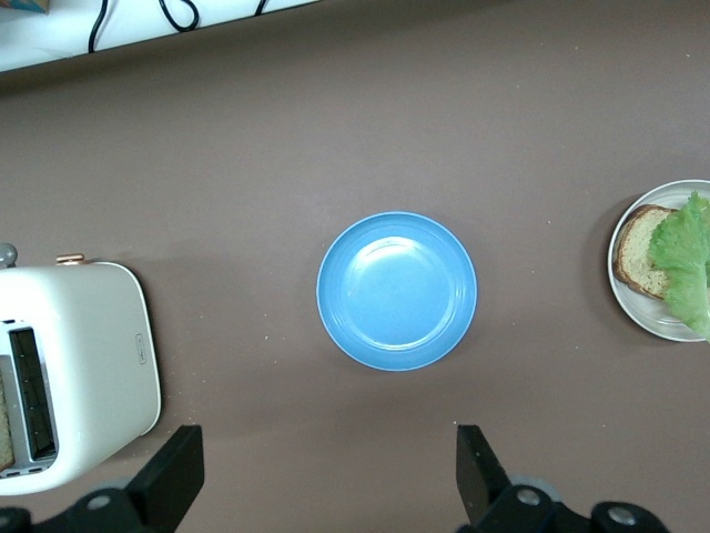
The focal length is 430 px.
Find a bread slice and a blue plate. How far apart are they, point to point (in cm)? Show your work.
Bread slice: pixel (635, 269), depth ≈ 52.6 cm
Blue plate: pixel (397, 289), depth ≈ 55.0 cm
Gap in the image plane ≈ 29.3 cm
Depth gap = 55.0 - 52.6 = 2.4 cm
Distance = √(gap in the image plane² + depth gap²) = √(29.3² + 2.4²) = 29.4 cm
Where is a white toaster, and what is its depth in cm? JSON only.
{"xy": [78, 354], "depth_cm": 42.3}
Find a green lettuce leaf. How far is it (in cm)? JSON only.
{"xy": [679, 250], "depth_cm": 50.2}
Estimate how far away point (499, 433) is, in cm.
55.8
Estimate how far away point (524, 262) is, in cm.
55.3
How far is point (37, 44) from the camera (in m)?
0.56
